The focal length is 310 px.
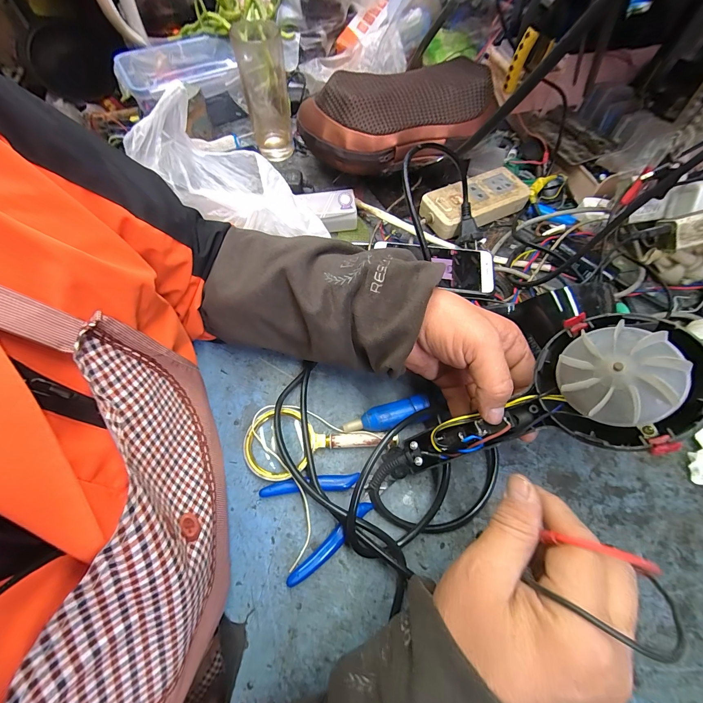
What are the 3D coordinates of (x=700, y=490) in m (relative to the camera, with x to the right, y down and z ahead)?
(0.341, 0.136, 0.306)

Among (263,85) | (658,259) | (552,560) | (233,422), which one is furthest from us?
(263,85)

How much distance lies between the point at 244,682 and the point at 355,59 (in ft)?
2.60

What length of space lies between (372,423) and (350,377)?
64 millimetres

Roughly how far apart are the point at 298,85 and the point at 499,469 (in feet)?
2.33

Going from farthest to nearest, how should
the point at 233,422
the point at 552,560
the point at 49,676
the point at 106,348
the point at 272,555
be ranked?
the point at 233,422 → the point at 272,555 → the point at 106,348 → the point at 552,560 → the point at 49,676

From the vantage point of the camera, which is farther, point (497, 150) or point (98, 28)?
point (98, 28)

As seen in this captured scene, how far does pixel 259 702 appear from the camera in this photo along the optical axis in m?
0.23

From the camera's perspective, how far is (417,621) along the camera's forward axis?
17.5 centimetres

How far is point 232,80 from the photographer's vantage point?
50.3 cm

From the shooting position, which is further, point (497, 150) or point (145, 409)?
point (497, 150)

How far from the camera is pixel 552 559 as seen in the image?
6.56 inches

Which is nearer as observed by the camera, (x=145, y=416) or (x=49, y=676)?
(x=49, y=676)

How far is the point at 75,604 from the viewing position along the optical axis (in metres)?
0.13

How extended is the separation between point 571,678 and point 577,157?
23.43 inches

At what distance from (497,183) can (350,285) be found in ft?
1.16

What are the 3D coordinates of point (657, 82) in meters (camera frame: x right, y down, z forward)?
(0.445, -0.392, 0.456)

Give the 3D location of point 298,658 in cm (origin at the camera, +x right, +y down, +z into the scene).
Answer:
(-4.1, 23.9, 24.4)

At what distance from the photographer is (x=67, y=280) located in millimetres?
164

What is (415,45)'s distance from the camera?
0.57 meters

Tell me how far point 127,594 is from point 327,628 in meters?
0.17

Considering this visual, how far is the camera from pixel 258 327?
0.978 feet

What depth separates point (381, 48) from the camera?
0.50 meters
